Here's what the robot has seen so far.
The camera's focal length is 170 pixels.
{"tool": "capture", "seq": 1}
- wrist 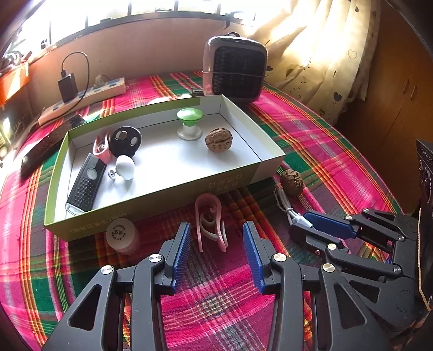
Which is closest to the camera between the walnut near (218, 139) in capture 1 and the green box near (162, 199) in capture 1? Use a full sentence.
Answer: Looking at the walnut near (218, 139) in capture 1 and the green box near (162, 199) in capture 1, what sits nearer the lens is the green box.
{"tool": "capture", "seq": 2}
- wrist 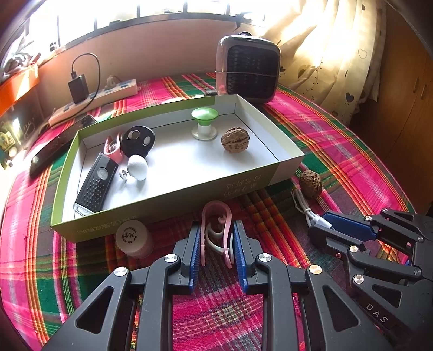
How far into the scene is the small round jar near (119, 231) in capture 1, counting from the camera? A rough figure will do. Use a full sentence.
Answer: The small round jar near (119, 231) in capture 1 appears at a camera distance of 11 cm.
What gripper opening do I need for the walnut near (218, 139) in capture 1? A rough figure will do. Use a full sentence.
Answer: The width of the walnut near (218, 139) in capture 1 is 3 cm.
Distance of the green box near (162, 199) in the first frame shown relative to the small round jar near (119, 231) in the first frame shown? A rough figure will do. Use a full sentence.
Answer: Measured point to point, the small round jar near (119, 231) in the first frame shown and the green box near (162, 199) in the first frame shown are 4 cm apart.
